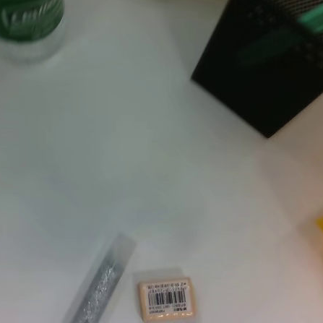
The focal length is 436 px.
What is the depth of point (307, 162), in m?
0.305
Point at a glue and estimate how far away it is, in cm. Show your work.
Pixel: (97, 294)
Endpoints: (93, 276), (115, 288)
Size in the image = √((115 - 93)² + (288 - 276)²) = 25 px
Actual size ≈ 1.5 cm
Depth = focal length × actual size / size in the image = 436 × 1.5 / 25 = 26.2 cm
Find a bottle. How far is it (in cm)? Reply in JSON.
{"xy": [21, 12], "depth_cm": 25.7}
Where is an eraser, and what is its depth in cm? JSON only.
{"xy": [168, 298], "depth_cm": 25.7}
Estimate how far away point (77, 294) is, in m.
0.267
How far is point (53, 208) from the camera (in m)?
0.282
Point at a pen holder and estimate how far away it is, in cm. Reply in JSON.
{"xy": [270, 70], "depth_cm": 25.3}
